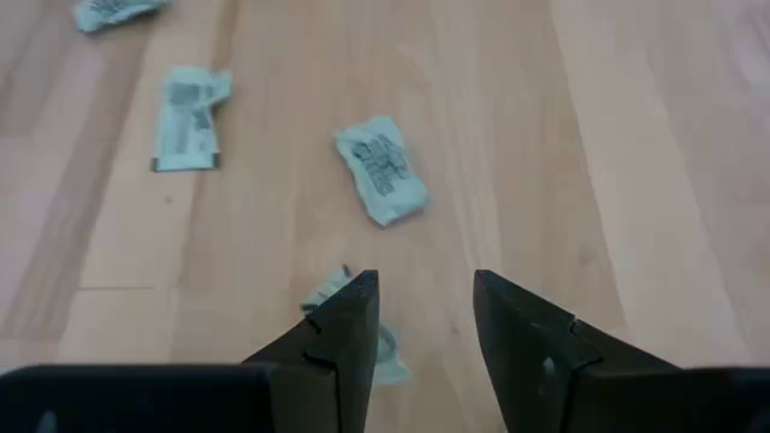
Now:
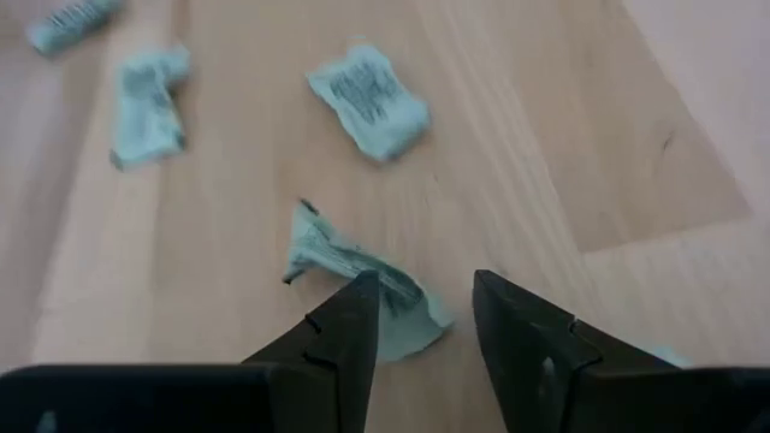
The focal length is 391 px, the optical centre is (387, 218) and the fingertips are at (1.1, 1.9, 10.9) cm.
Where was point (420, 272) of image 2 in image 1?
[397, 326]
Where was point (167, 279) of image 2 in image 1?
[194, 283]
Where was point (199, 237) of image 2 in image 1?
[225, 253]
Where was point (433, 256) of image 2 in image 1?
[409, 313]
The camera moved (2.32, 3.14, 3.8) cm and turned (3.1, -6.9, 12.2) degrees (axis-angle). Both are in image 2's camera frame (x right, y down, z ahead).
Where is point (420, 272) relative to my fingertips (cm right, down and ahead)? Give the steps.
Same point in image 1: (397, 326)
Lens distortion: small
Corrected for the turn = (397, 326) rotated by (-3.1, 6.9, -12.2) degrees = (470, 341)
Disparity in y = 341 − 272 = 69 px
Pixels from centre = 341 − 218 = 123 px
Depth = (focal length × move down − pixels from centre × move ahead) / disparity = (391 × 3.14 − 123 × 3.8) / 69 = (1227.74 − 467.4) / 69 = 760.34 / 69 = 11.0 cm
Right of the camera = (x − centre x) × depth / focal length = (420 − 387) × 11.0 / 391 = 0.9 cm
Down from the camera = (y − centre y) × depth / focal length = (272 − 218) × 11.0 / 391 = 1.5 cm
Offset = (right, down, depth) − fingertips = (0.9, 1.5, 11.0) − (1.1, 1.9, 10.9) = (-0.2, -0.4, 0.1) cm
If I closed now, would that point be between the fingertips? yes
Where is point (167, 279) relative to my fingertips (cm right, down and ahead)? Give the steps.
Same point in image 1: (194, 283)
Lens distortion: small
Corrected for the turn = (194, 283) rotated by (-3.1, 6.9, -12.2) degrees = (266, 334)
Disparity in x = 266 − 167 = 99 px
Pixels from centre = 266 − 387 = -121 px
Depth = (focal length × move right − pixels from centre × move ahead) / disparity = (391 × 2.32 − (-121) × 3.8) / 99 = (907.12 − (-459.8)) / 99 = 1366.92 / 99 = 13.8 cm
Right of the camera = (x − centre x) × depth / focal length = (167 − 387) × 13.8 / 391 = -7.8 cm
Down from the camera = (y − centre y) × depth / focal length = (279 − 218) × 13.8 / 391 = 2.2 cm
Offset = (right, down, depth) − fingertips = (-7.8, 2.2, 13.8) − (1.1, 1.9, 10.9) = (-8.9, 0.3, 2.9) cm
If I closed now, would that point be between the fingertips? no
